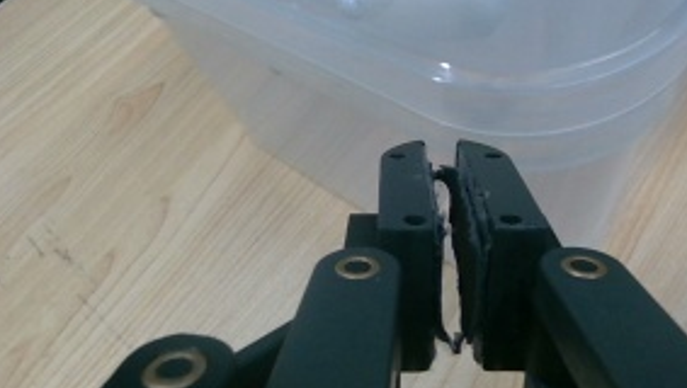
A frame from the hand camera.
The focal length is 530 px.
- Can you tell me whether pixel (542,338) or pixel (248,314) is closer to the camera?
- pixel (542,338)
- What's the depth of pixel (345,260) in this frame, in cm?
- 7.9 centimeters
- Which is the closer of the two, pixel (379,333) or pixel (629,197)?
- pixel (379,333)
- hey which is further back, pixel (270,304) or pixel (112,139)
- pixel (112,139)
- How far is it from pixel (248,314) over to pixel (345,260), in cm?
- 13.7 centimeters
